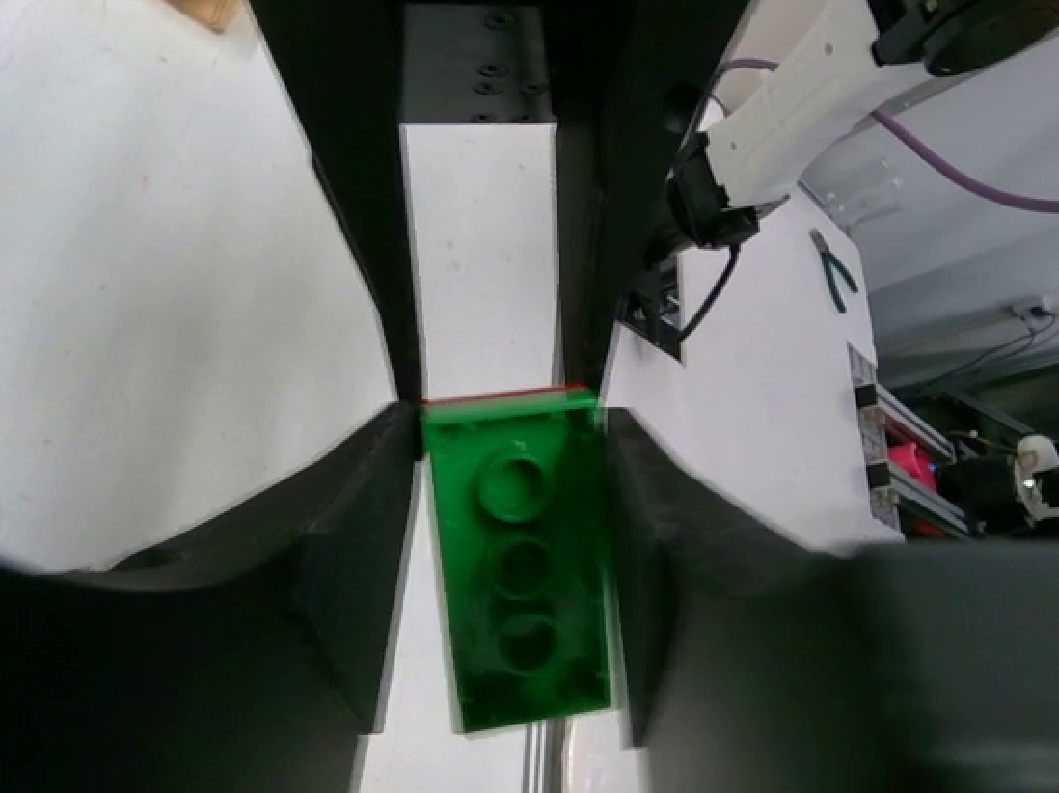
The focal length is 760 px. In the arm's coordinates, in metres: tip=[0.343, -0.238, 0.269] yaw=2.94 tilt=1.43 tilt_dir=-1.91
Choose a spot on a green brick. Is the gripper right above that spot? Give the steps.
Green brick: pixel (515, 572)
Where the gripper would land: (508, 422)
Offset right in the picture ~ 0.007 m
Offset up in the picture ~ -0.027 m
Picture right, in the arm's axes = (cos(yaw), sin(yaw)) = (cos(2.94), sin(2.94)) = (-0.980, 0.200)
Picture up, in the arm's axes = (-sin(yaw), cos(yaw)) = (-0.200, -0.980)
Move = offset right * picture right + offset up * picture up = 0.007 * (-0.980, 0.200) + (-0.027) * (-0.200, -0.980) = (-0.001, 0.028) m
Goal = tip + move = (0.343, -0.238) + (-0.001, 0.028) = (0.342, -0.210) m
Length of the move = sqrt((-0.001)**2 + 0.028**2) = 0.028 m
Lined up (within 0.02 m)? 0.028 >= 0.02, so no
